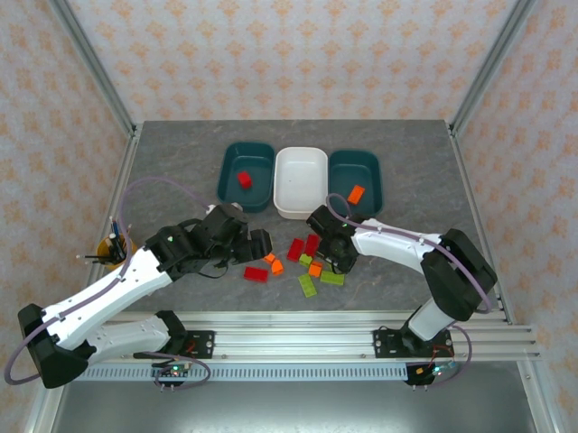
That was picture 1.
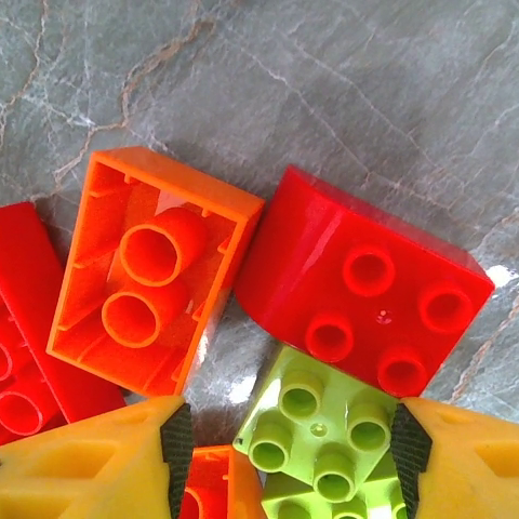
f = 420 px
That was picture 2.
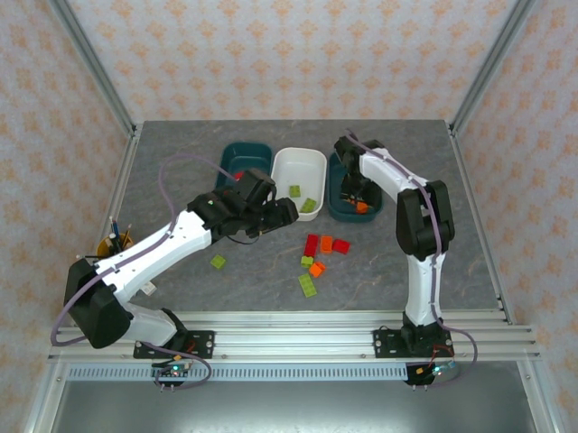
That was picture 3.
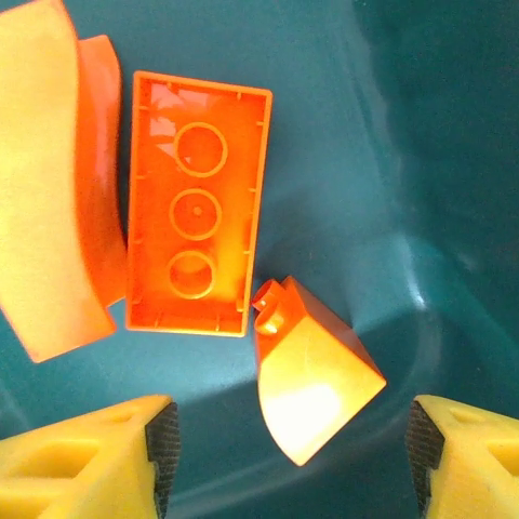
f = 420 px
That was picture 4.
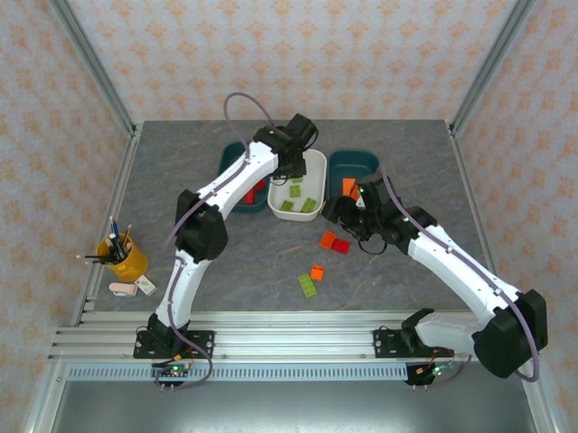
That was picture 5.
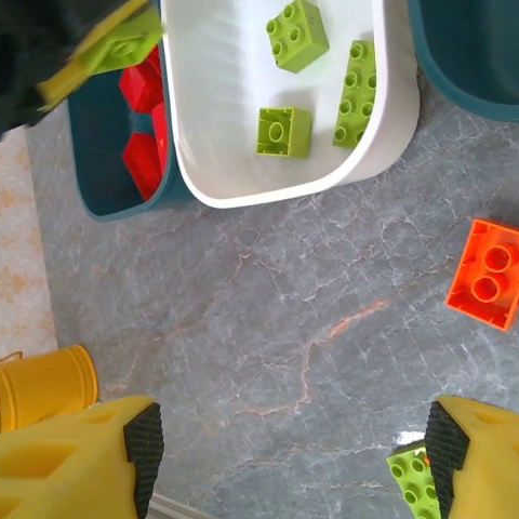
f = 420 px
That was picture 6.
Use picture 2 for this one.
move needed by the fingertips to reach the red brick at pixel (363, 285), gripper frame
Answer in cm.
1.3 centimetres to the right, 3.2 centimetres up and 0.1 centimetres forward
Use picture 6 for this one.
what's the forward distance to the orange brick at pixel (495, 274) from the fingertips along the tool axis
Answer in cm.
11.2 centimetres
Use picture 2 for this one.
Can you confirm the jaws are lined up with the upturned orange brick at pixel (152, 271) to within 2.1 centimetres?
nope
